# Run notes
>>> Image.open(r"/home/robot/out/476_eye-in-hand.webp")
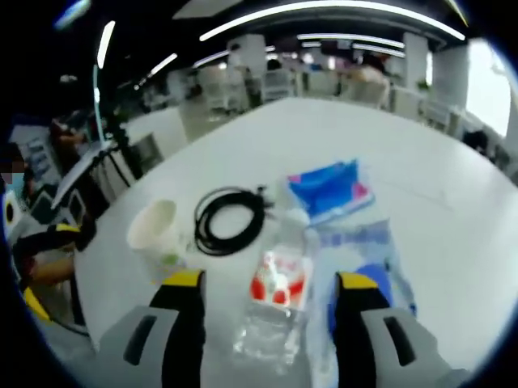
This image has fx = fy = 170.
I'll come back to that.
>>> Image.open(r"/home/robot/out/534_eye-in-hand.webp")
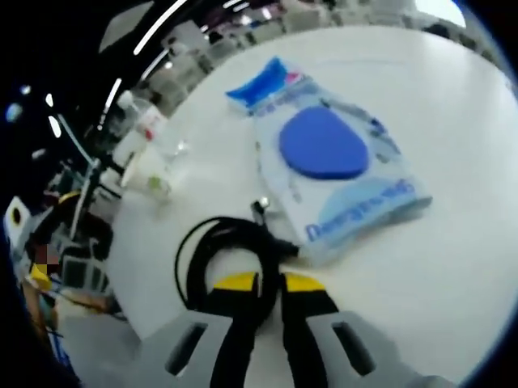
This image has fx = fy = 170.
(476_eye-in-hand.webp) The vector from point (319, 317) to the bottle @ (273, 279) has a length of 6.7 cm.
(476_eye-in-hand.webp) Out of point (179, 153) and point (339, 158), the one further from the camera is point (179, 153).
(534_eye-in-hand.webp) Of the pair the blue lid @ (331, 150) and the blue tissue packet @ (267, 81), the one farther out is the blue tissue packet.
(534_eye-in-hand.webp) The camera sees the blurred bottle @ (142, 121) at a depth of 22.8 cm.
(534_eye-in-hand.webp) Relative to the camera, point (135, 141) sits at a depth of 138.5 cm.
